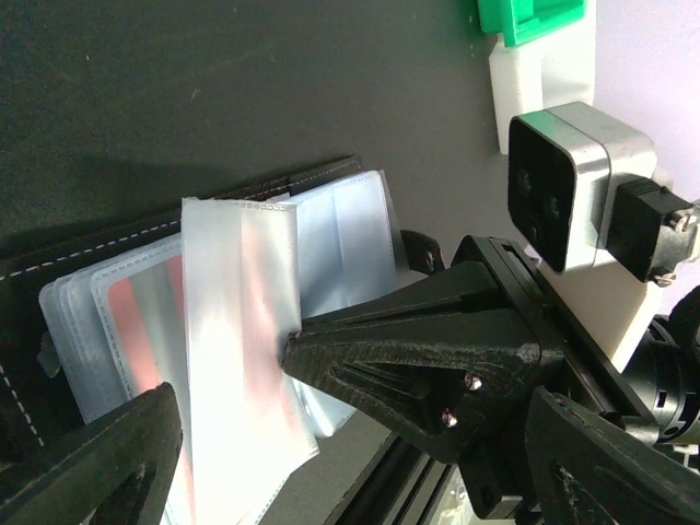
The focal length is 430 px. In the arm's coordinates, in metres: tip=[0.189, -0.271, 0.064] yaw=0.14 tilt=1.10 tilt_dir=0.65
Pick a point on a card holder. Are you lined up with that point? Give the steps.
Card holder: at (37, 405)
Going straight down, the gripper lands at: (214, 385)
Gap right in the image ≈ -0.038 m
Gap up in the image ≈ 0.002 m
Image right, in the arm's axes = (cos(yaw), sin(yaw)) = (cos(0.14), sin(0.14)) = (0.990, 0.140)
Image up, in the arm's axes = (-sin(yaw), cos(yaw)) = (-0.140, 0.990)
Move = gap right × image right + gap up × image up = -0.038 × (0.990, 0.140) + 0.002 × (-0.140, 0.990) = (-0.038, -0.003) m
New position = tip + move = (0.189, -0.271) + (-0.038, -0.003) = (0.151, -0.274) m
Length of the move = √((-0.038)² + (-0.003)²) = 0.038 m
Lined up (within 0.02 m)? 0.038 ≥ 0.02, so no
